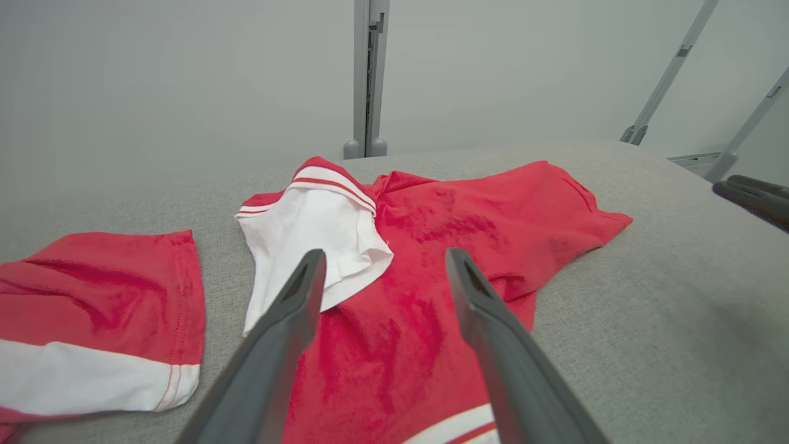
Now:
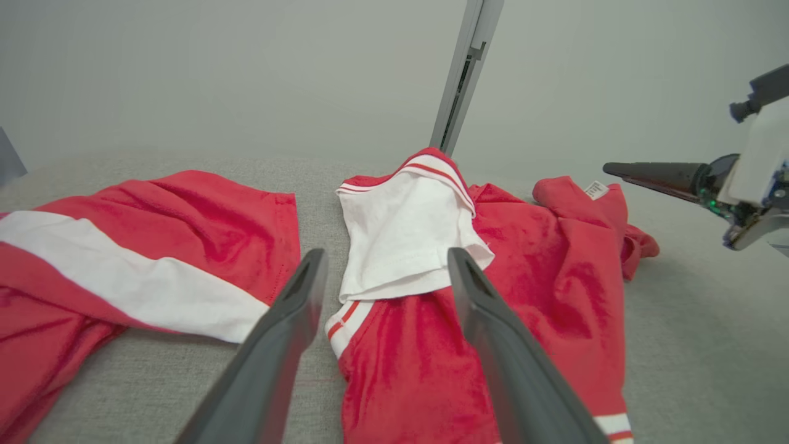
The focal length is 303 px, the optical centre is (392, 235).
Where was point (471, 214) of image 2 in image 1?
[371, 214]
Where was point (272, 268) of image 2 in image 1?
[169, 321]
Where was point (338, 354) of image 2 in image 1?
hidden
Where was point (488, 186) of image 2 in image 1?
[394, 174]
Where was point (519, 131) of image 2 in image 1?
[440, 96]
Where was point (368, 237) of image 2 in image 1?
[271, 261]
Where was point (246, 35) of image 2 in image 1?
[123, 51]
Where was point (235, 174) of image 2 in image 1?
[132, 217]
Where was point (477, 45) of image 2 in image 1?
[376, 18]
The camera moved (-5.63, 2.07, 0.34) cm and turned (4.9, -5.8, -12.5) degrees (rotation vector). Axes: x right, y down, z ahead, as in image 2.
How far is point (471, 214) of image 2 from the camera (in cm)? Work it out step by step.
Same point in image 1: (371, 214)
Lens distortion: small
Corrected for the turn = (371, 214) rotated by (-4.9, 5.8, 12.5) degrees = (404, 239)
Disparity in x = 404 - 471 = -67 px
Pixels from centre = 404 - 392 = 12 px
Depth = (focal length · move right - pixels from centre · move ahead) / disparity = (303 · (-5.63) - 12 · 0.34) / (-67) = (-1705.89 - 4.08) / (-67) = -1709.97 / (-67) = 25.5 cm
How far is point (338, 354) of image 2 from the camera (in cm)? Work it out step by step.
Same point in image 1: hidden, so can't triangulate
Estimated depth ≈ 16.2 cm
